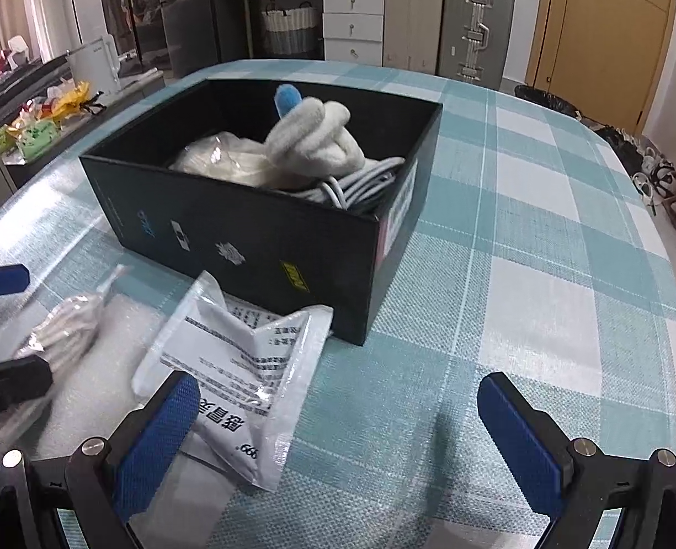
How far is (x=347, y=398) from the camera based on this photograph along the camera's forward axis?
136 millimetres

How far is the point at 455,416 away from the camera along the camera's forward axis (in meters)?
0.129

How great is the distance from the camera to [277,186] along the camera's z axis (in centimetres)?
17.3

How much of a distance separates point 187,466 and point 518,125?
437 millimetres

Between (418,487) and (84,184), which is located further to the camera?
(84,184)

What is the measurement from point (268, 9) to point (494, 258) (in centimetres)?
243.1

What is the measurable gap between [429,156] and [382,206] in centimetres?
8.1

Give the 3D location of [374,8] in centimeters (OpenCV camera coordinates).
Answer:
(18.7, -139.0, 135.5)

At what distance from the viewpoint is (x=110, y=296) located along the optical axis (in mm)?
169

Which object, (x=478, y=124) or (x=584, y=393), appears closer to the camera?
(x=584, y=393)

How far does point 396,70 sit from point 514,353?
465 millimetres

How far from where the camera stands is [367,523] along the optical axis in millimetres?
101

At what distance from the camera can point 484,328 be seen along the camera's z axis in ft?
0.519

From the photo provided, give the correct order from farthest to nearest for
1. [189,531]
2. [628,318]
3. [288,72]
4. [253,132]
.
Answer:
1. [288,72]
2. [253,132]
3. [628,318]
4. [189,531]

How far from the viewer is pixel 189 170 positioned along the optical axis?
0.155 metres

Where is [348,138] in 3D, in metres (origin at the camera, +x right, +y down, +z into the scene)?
(0.005, -0.070, 0.164)

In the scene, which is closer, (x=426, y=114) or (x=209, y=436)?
(x=209, y=436)

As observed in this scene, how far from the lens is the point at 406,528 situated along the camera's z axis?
9.9 cm

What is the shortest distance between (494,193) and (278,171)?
0.543ft

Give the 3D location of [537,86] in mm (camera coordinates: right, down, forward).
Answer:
(1282, -1225, 1663)

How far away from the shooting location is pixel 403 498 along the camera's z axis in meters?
0.107

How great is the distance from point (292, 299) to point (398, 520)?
4.05 inches

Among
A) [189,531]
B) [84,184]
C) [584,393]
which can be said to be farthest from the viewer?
[84,184]
